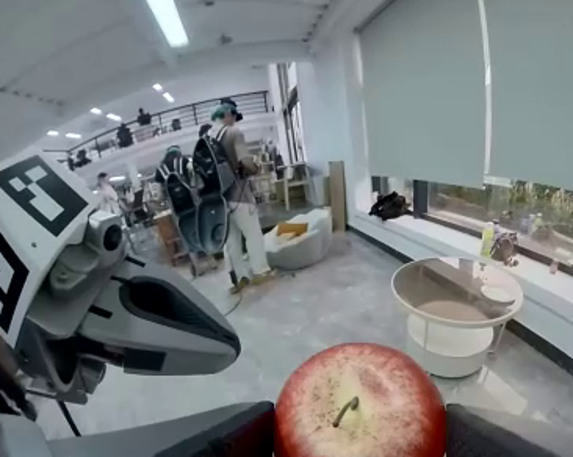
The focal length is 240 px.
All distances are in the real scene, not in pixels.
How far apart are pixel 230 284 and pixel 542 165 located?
3066 mm

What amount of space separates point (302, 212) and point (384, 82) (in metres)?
2.517

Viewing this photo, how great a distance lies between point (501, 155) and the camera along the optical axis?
122.8 centimetres

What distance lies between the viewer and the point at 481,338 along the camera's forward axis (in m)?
0.846

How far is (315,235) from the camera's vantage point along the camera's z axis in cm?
270.8

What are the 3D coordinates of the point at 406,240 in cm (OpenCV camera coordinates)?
(120.2, 8.1, 221.4)

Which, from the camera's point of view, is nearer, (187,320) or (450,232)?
(187,320)

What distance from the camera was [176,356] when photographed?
142 millimetres

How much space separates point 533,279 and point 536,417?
0.802 meters

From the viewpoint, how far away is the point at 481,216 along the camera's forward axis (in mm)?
1662

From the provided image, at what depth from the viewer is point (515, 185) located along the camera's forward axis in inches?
50.20

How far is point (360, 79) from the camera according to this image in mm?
2938

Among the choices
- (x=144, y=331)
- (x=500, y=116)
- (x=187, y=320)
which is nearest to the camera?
(x=144, y=331)

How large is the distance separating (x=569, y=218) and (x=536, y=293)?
0.606 metres

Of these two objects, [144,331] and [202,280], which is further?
[202,280]

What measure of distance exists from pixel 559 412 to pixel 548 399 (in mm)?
93

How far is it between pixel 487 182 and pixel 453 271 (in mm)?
831

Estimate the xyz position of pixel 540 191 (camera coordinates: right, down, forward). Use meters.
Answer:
(1.677, -0.383, 1.068)

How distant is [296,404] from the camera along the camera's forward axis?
7.5 centimetres

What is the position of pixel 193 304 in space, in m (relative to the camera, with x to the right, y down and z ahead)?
(-0.078, 0.058, 0.190)

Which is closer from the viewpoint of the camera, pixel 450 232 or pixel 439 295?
pixel 439 295

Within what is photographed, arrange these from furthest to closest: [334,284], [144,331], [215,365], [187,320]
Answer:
1. [334,284]
2. [187,320]
3. [215,365]
4. [144,331]

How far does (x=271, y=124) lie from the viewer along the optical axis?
905.0cm
